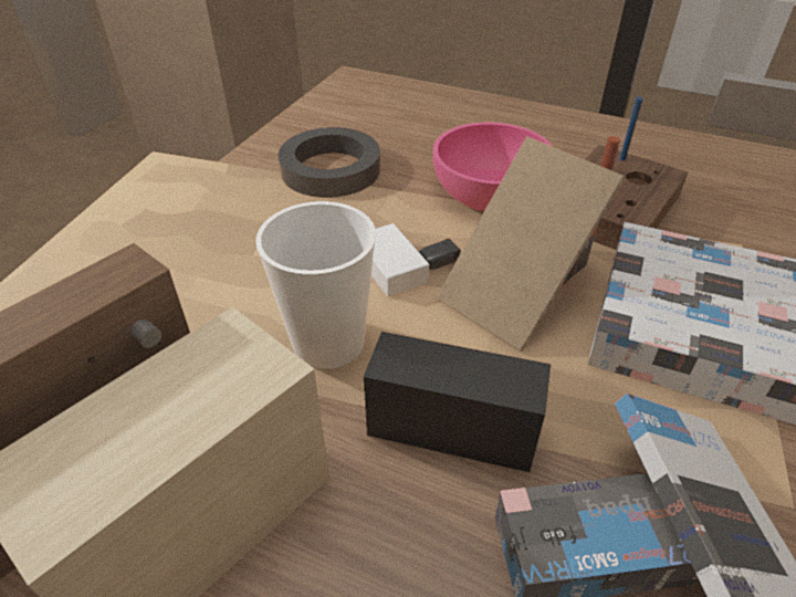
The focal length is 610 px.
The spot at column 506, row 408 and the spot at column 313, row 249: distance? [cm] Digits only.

20

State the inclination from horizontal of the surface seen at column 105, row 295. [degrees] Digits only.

0

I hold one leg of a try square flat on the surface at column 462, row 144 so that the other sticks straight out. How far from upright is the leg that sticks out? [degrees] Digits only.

74

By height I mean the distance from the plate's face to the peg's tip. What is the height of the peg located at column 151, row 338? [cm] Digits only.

1

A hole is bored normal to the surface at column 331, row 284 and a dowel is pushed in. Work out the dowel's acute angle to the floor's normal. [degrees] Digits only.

83

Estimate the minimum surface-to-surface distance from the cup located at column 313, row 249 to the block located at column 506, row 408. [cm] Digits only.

3

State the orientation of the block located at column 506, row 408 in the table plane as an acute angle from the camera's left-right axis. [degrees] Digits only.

15

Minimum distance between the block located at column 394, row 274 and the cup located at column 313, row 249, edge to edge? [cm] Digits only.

4

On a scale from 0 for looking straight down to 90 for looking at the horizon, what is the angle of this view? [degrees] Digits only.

47

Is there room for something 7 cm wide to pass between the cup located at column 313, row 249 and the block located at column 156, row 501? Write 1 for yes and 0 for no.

0

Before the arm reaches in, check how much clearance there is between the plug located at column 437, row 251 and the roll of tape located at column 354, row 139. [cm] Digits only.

13

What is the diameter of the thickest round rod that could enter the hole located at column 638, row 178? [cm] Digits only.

3

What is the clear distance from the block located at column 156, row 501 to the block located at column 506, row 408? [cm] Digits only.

4

